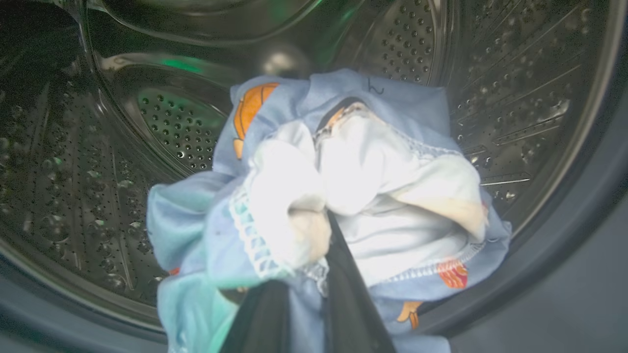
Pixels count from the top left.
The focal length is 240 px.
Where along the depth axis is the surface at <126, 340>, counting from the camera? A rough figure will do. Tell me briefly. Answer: Somewhere near 6 inches.
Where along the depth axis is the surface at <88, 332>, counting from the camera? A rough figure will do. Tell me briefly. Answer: Somewhere near 6 inches.
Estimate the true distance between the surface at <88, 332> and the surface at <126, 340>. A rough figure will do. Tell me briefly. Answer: approx 1 inch
